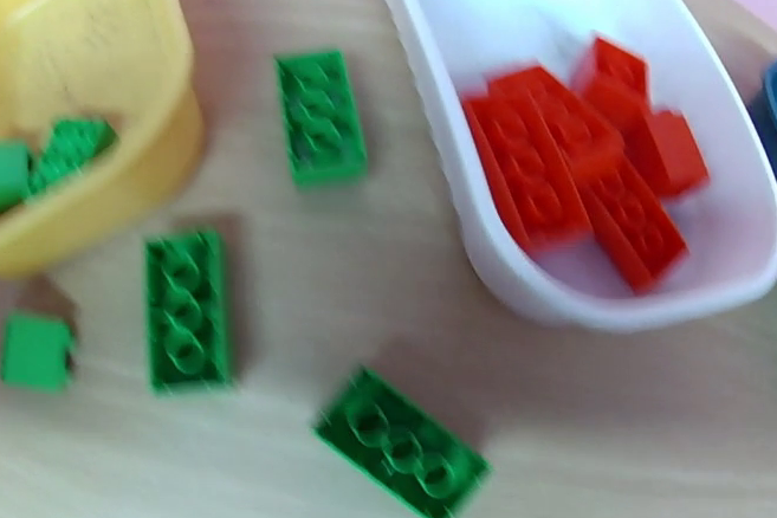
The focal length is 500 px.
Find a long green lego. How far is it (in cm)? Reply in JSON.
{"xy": [187, 304], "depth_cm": 19.1}
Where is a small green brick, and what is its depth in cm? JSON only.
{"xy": [371, 423], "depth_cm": 18.2}
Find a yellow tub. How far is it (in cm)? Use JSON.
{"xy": [43, 39], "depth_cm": 24.2}
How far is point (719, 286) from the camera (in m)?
0.14
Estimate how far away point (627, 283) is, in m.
0.20
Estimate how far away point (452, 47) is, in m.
0.22
